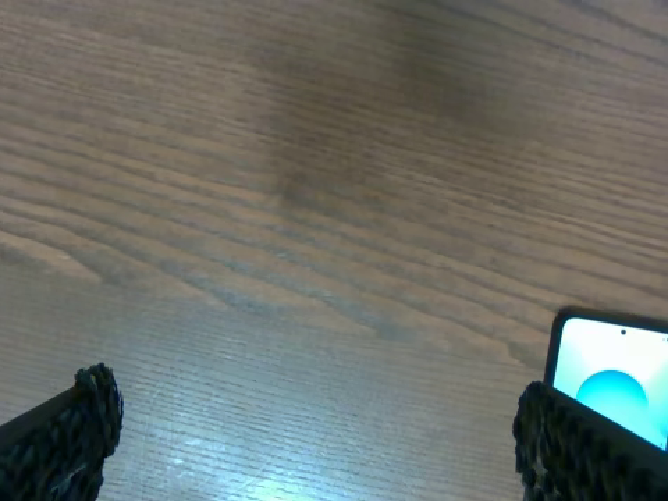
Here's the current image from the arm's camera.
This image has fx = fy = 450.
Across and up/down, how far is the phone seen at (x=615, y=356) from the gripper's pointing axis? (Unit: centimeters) The gripper should go 17.5 centimeters to the right and 9.9 centimeters down.
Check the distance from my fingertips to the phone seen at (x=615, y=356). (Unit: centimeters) 24.4 centimeters, roughly.
